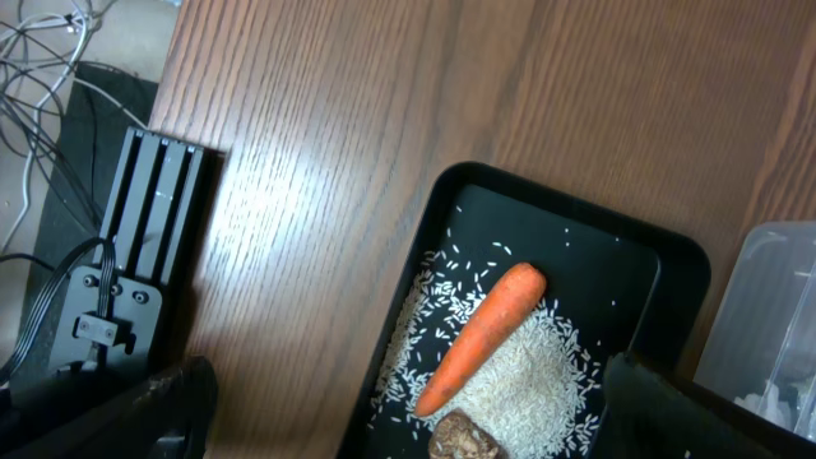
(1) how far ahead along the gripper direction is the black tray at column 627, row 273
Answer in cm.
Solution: 18.4 cm.
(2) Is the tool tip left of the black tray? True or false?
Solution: True.
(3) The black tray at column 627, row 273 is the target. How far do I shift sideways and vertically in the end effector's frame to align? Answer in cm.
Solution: 15.8 cm to the right / 8.7 cm down.
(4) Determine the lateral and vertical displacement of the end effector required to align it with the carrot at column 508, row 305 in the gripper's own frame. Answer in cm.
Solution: 6.6 cm to the right / 9.5 cm down.
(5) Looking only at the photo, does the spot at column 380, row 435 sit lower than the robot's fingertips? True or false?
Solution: True.
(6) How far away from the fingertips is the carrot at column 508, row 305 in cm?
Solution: 19.4 cm.
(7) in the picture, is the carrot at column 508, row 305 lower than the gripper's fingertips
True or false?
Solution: False.
